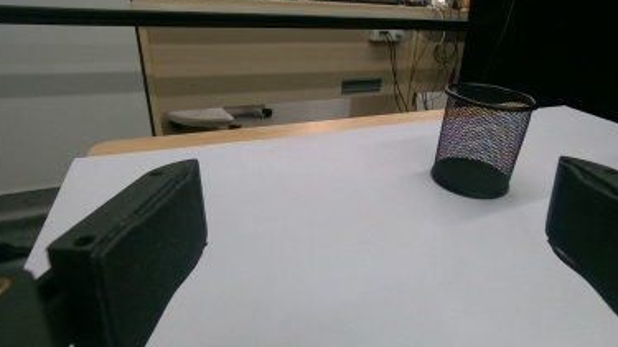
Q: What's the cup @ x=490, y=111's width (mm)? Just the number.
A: 76
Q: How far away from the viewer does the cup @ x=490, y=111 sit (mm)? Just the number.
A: 324
